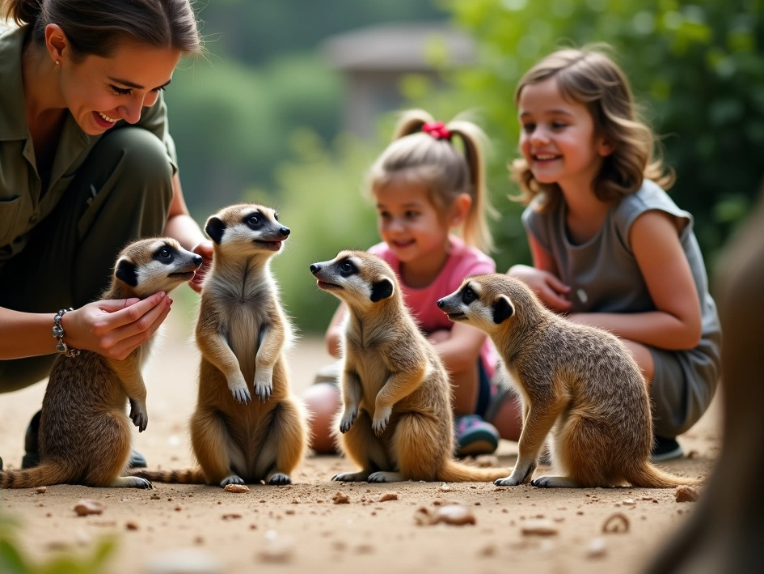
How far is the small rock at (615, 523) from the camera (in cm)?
230.5
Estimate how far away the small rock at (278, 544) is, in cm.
207.4
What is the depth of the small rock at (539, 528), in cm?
225.6
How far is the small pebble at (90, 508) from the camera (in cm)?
257.6
